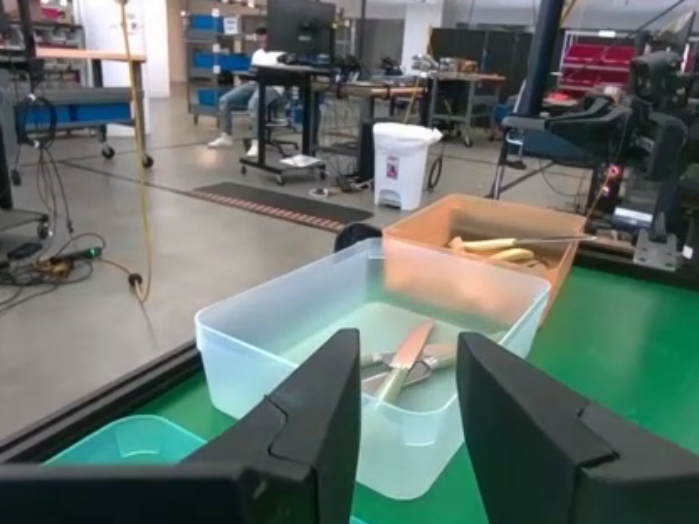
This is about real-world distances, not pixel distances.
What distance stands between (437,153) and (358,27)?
184.6cm

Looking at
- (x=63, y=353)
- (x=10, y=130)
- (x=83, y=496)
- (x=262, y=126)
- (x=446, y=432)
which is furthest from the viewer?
(x=262, y=126)

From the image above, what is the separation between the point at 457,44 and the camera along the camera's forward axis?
5.691 m

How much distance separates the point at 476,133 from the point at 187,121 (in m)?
3.339

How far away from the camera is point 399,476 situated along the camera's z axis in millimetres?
308

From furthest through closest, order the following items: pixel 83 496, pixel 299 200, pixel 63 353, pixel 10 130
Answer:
pixel 299 200 > pixel 10 130 > pixel 63 353 > pixel 83 496

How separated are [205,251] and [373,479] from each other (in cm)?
307.9

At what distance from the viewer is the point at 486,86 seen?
19.315 ft

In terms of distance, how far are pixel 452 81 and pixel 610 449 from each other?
613.3cm

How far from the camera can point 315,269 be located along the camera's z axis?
0.492m

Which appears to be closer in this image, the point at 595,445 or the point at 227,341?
the point at 595,445

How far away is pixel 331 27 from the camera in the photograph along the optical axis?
5085 millimetres

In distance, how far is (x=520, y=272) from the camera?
49.2 cm

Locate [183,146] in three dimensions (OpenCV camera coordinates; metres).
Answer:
(-1.843, -1.284, 6.100)

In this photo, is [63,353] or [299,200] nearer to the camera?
[63,353]

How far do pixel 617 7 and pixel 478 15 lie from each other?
1839mm

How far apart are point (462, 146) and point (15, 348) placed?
16.743 ft

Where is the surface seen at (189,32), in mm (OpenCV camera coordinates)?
(-1798, -2574, 6109)

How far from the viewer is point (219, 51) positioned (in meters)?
6.107

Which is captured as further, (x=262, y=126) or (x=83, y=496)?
(x=262, y=126)

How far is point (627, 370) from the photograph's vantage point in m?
0.469

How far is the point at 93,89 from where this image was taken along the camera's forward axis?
492.6 cm

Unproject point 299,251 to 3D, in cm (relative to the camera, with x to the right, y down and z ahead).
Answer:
(-30.3, -6.7, 336.7)
